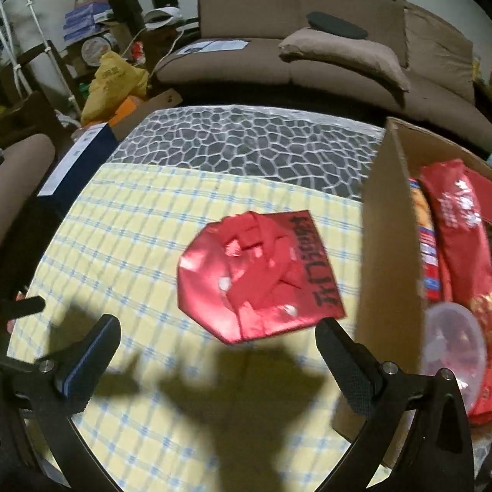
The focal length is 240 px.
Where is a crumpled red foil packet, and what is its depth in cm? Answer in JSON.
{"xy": [259, 273], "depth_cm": 25.4}
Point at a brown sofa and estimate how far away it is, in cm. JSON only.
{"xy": [249, 64], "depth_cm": 74.2}
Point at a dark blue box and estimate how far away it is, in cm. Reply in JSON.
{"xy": [78, 169], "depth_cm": 73.8}
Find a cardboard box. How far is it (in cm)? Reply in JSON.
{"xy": [389, 239], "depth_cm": 18.5}
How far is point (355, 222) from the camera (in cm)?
29.6
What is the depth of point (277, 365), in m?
0.23
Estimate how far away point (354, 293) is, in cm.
25.0
